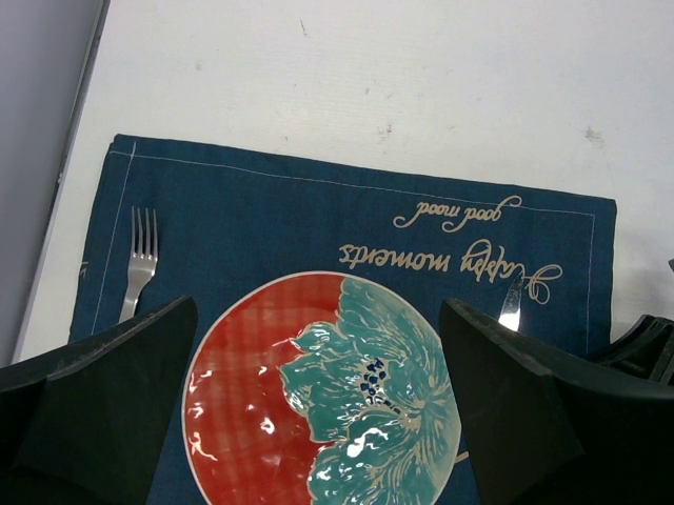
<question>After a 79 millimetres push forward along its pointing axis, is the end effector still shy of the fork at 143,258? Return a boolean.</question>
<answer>True</answer>
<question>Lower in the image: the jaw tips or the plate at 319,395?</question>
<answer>The plate at 319,395.</answer>
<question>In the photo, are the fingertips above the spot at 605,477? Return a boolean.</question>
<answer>True.</answer>
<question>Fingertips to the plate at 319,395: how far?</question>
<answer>204 millimetres.</answer>
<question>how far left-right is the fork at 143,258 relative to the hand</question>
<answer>159 millimetres to the left.</answer>
